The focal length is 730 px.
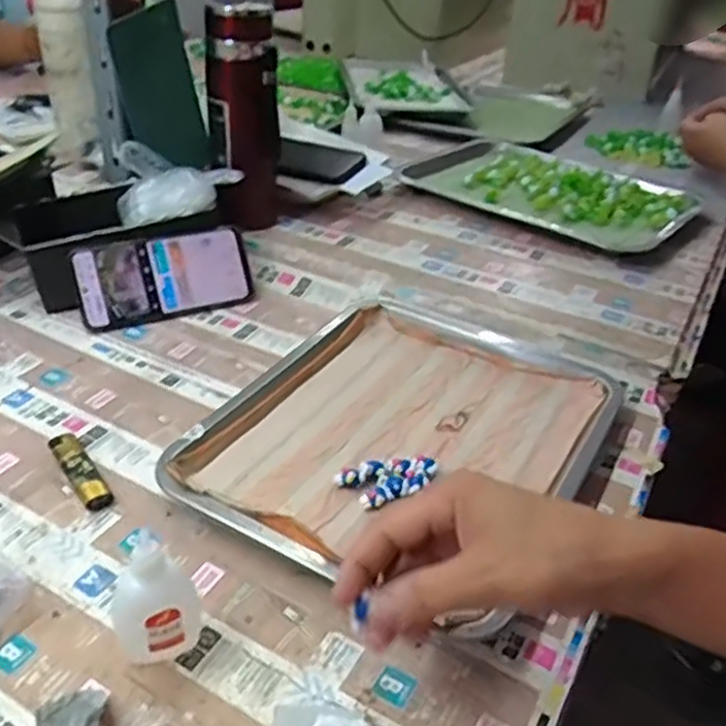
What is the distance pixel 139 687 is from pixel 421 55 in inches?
43.65

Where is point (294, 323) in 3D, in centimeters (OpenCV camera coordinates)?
(-6.5, -3.8, 69.3)

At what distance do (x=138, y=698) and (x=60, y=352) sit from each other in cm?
34.6

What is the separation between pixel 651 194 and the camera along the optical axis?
0.842m

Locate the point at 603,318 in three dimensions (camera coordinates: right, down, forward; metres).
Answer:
(0.219, -0.041, 0.664)

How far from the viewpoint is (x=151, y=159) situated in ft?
2.407

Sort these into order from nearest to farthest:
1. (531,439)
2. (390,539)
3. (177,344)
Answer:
(390,539) < (531,439) < (177,344)

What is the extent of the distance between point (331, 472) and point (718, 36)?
1029 mm

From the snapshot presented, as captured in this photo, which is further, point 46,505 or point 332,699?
point 46,505

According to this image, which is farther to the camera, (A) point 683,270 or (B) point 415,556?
(A) point 683,270

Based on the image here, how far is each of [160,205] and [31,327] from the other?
163 millimetres

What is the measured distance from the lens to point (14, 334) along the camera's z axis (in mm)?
656

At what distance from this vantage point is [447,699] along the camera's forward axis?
0.398 meters

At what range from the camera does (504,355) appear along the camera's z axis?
647mm

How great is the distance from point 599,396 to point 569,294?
0.139 m

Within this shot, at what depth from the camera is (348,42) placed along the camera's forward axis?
1.390 m

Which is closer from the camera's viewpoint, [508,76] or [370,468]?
[370,468]

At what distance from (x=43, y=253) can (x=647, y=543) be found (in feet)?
1.830

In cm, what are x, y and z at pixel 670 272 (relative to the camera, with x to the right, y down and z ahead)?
(31.2, -9.1, 74.0)

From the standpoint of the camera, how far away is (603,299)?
68.6cm

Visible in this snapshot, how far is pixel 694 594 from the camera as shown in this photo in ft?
1.082

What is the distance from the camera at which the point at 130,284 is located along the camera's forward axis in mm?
675

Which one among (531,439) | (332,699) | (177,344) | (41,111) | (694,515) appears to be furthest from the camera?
(694,515)
